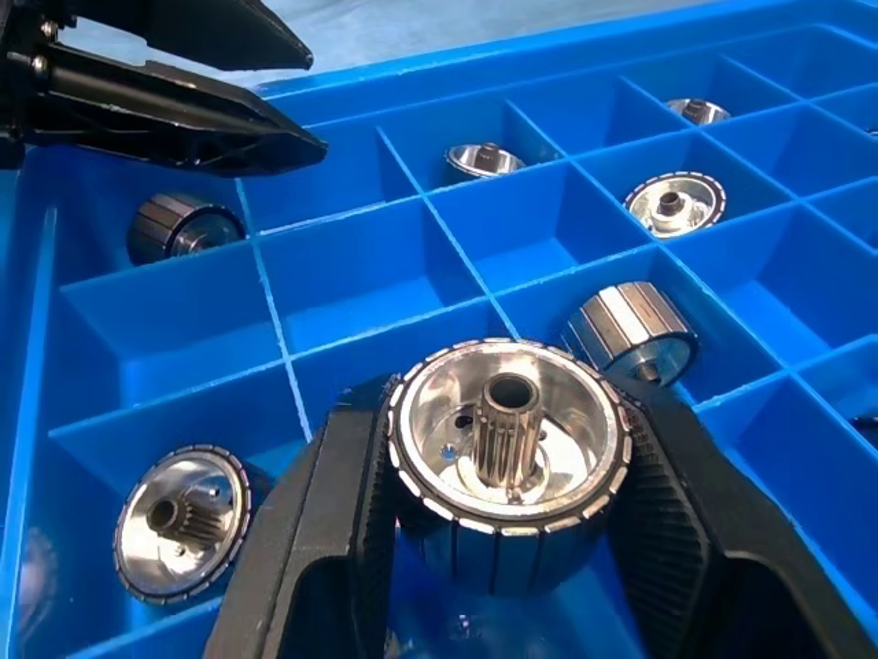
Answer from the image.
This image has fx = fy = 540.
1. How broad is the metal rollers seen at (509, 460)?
31 mm
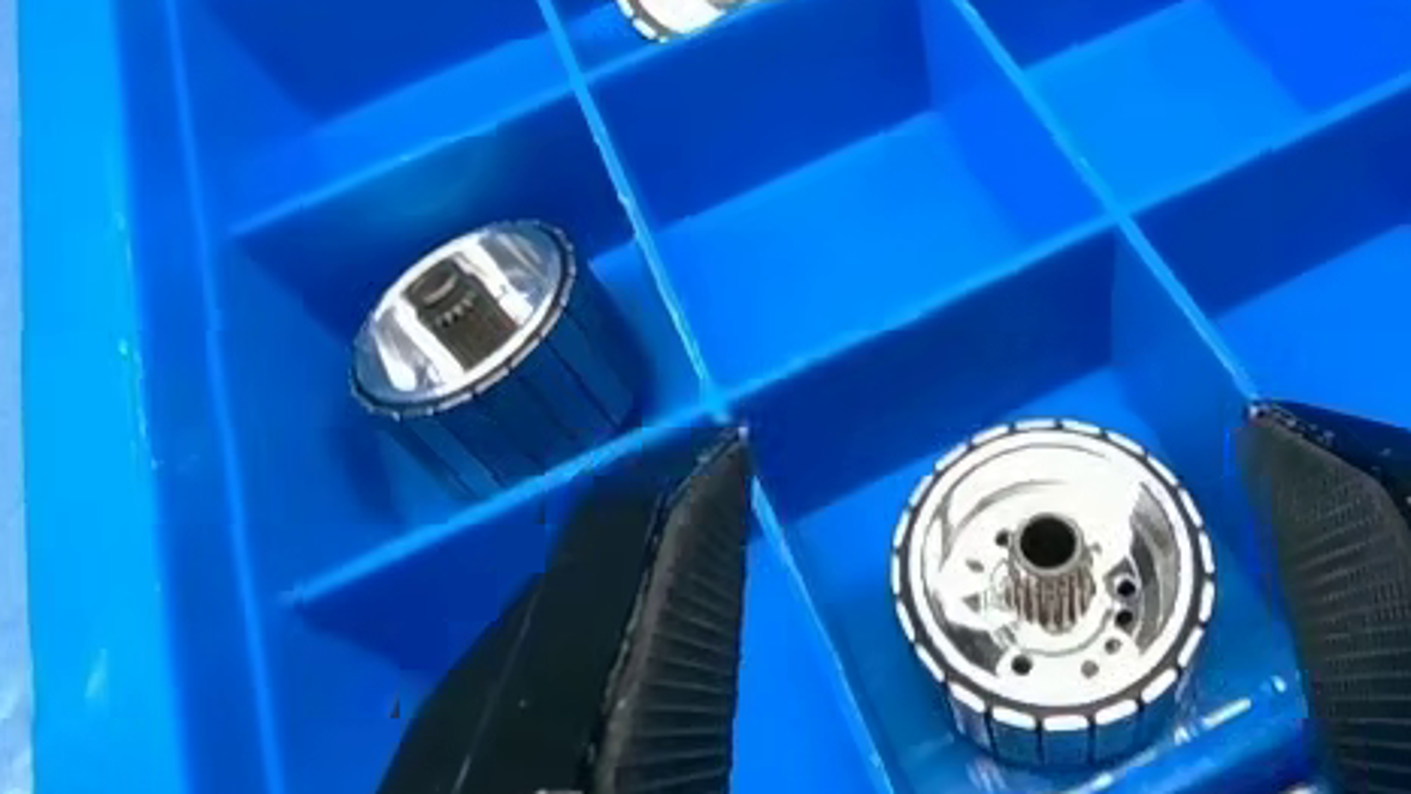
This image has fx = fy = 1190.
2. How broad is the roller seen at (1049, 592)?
35 mm
